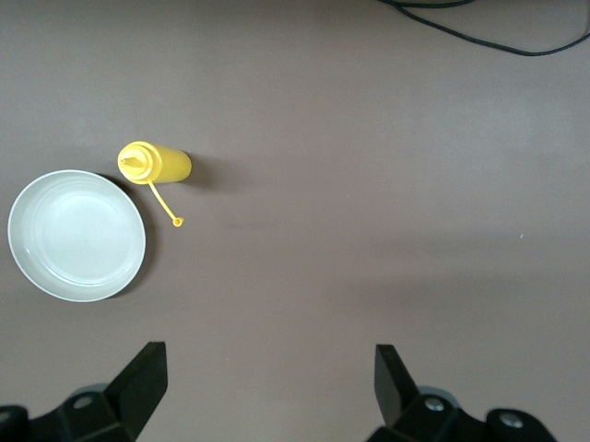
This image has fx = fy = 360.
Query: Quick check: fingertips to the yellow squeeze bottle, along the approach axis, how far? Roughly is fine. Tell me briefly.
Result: The yellow squeeze bottle: 25 centimetres.
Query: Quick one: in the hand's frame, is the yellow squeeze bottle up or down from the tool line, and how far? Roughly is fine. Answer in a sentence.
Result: Move 10 centimetres up.
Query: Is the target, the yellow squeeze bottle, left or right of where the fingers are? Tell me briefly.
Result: Left, no doubt.
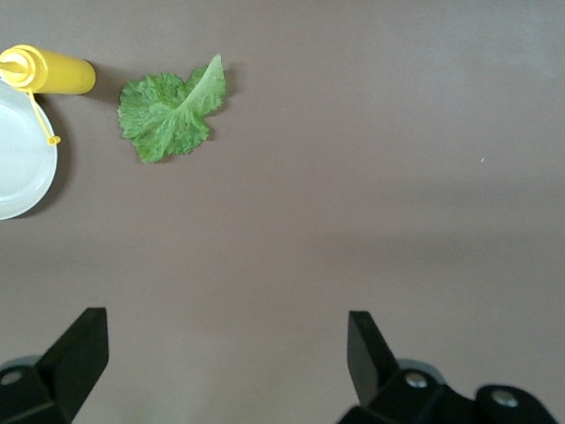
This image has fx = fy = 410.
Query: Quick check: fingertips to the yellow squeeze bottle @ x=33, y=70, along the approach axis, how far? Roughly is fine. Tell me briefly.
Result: The yellow squeeze bottle @ x=33, y=70: 26 centimetres.
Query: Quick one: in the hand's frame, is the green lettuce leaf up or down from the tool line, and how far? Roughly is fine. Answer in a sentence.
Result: Move 9 centimetres up.
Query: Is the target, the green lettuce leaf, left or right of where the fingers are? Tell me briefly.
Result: Left, no doubt.
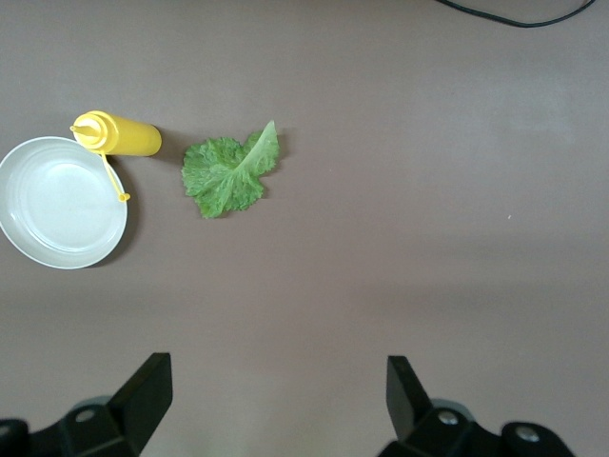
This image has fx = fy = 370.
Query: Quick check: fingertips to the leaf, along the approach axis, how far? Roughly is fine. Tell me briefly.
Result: The leaf: 39 centimetres.
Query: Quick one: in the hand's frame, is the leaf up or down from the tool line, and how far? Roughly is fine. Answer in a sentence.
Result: Move 10 centimetres up.
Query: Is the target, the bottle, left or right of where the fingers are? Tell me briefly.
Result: Left, no doubt.
